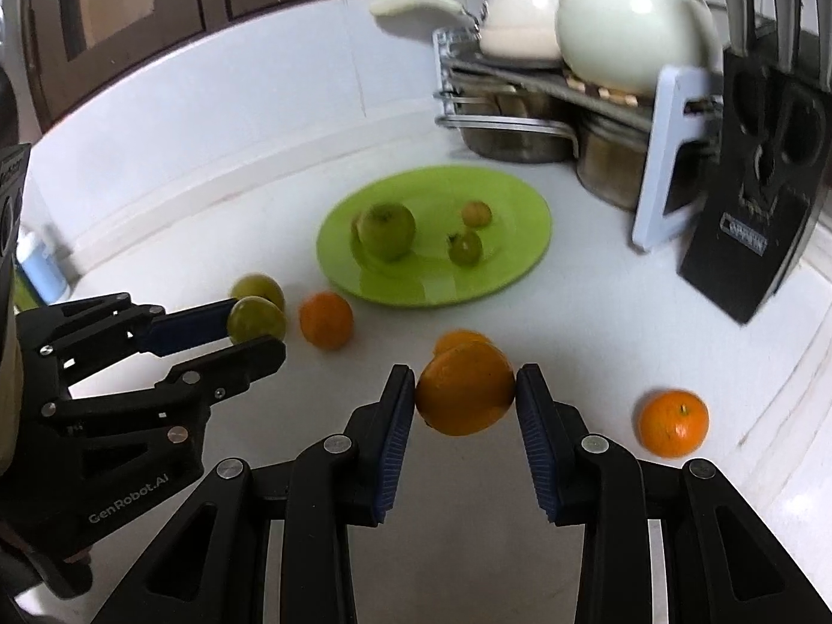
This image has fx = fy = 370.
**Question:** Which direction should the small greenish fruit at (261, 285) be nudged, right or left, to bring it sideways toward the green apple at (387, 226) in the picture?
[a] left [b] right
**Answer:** [b] right

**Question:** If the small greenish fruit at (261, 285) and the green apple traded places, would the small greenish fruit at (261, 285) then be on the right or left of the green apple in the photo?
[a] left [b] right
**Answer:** [b] right

